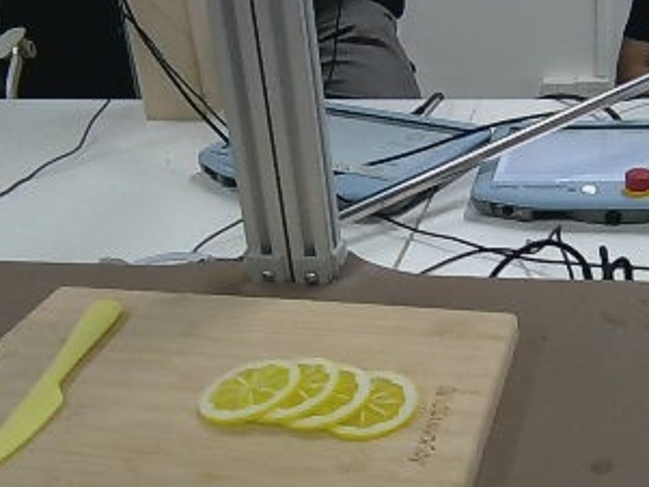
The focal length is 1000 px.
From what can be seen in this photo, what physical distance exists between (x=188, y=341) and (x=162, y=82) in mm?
818

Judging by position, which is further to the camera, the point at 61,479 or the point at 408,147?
the point at 408,147

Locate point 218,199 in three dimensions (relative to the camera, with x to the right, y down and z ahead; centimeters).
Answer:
(-11.8, -5.0, 115.9)

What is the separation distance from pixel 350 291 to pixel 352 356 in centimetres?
9.5

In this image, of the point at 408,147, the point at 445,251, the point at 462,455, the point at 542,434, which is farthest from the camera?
the point at 408,147

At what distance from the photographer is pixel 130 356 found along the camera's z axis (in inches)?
25.14

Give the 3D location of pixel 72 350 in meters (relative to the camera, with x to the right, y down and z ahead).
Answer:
(-0.155, 0.066, 0.646)

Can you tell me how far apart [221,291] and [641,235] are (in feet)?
1.464

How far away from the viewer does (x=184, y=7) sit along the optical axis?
135.6 centimetres

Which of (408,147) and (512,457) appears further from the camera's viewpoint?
(408,147)

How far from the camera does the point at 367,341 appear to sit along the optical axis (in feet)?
2.023

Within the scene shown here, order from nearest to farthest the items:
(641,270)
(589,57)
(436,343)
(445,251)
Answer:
(436,343), (641,270), (445,251), (589,57)

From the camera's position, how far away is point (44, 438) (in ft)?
1.881

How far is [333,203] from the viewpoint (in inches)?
27.49

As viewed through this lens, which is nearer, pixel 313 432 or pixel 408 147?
pixel 313 432

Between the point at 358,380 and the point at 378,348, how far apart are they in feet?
0.158

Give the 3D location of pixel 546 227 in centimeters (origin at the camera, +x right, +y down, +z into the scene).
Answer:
(22.2, -1.6, 98.2)

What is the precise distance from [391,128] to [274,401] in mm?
700

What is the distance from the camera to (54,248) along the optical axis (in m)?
1.094

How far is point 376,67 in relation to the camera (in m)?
1.542

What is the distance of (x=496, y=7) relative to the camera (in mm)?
2524

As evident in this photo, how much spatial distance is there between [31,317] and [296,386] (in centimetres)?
22.9

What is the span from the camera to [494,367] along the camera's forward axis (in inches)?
22.67
